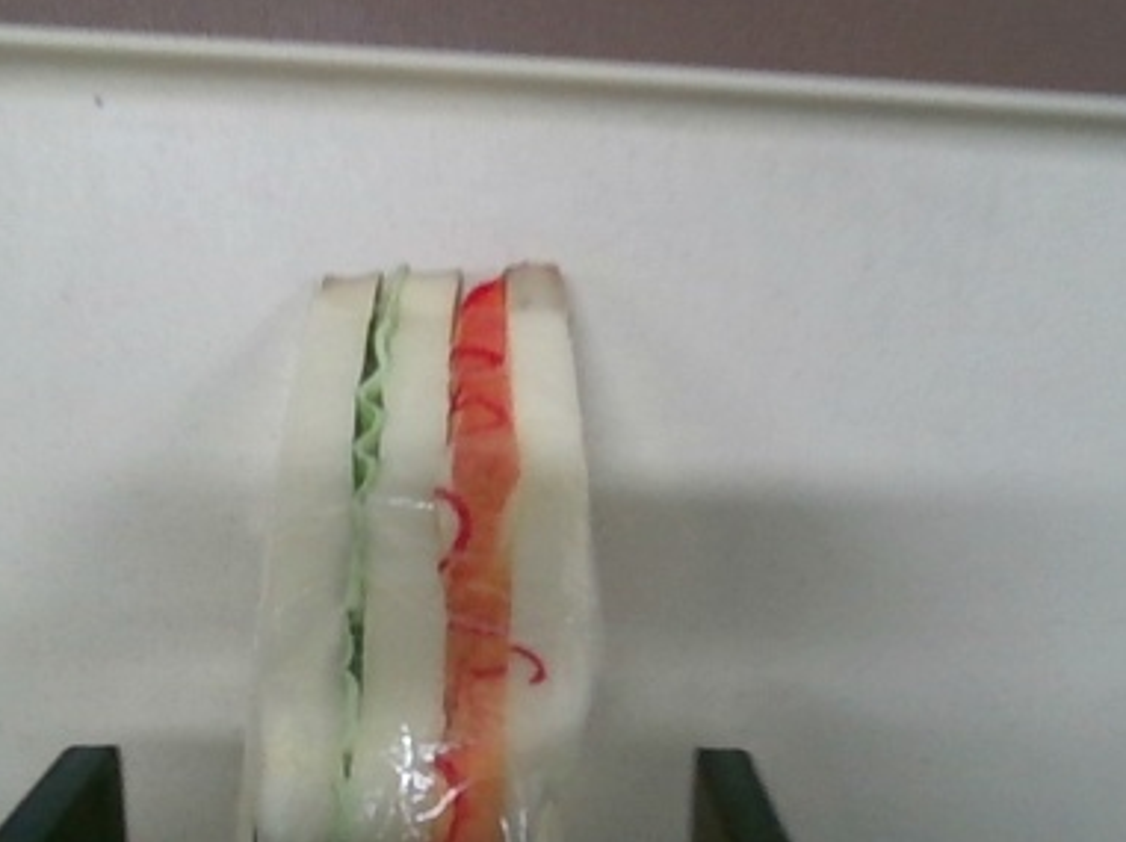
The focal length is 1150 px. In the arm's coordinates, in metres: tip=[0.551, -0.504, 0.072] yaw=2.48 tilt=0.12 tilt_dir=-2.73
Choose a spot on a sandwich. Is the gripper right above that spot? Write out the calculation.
Sandwich: at (438, 636)
Where the gripper would land: (416, 781)
Gap right in the picture ≈ 0.004 m
Gap up in the picture ≈ 0.019 m
Picture right, in the arm's axes = (cos(yaw), sin(yaw)) = (cos(2.48), sin(2.48)) = (-0.789, 0.614)
Picture up, in the arm's axes = (-sin(yaw), cos(yaw)) = (-0.614, -0.789)
Move = gap right · picture right + gap up · picture up = 0.004 · (-0.789, 0.614) + 0.019 · (-0.614, -0.789) = (-0.015, -0.013) m
Target = tip + move = (0.551, -0.504) + (-0.015, -0.013) = (0.536, -0.517) m
Length of the move = √((-0.015)² + (-0.013)²) = 0.01985 m
Lined up (within 0.02 m)? 0.01985 < 0.02, so yes
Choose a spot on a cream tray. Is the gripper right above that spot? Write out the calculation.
Cream tray: at (1026, 403)
Where the gripper would land: (416, 781)
Gap right in the picture ≈ 0.126 m
Gap up in the picture ≈ 0.048 m
Picture right, in the arm's axes = (cos(yaw), sin(yaw)) = (cos(2.48), sin(2.48)) = (-0.789, 0.614)
Picture up, in the arm's axes = (-sin(yaw), cos(yaw)) = (-0.614, -0.789)
Move = gap right · picture right + gap up · picture up = 0.126 · (-0.789, 0.614) + 0.048 · (-0.614, -0.789) = (-0.129, 0.039) m
Target = tip + move = (0.551, -0.504) + (-0.129, 0.039) = (0.422, -0.465) m
Length of the move = √((-0.129)² + 0.039²) = 0.135 m
Lined up (within 0.02 m)? 0.135 ≥ 0.02, so no
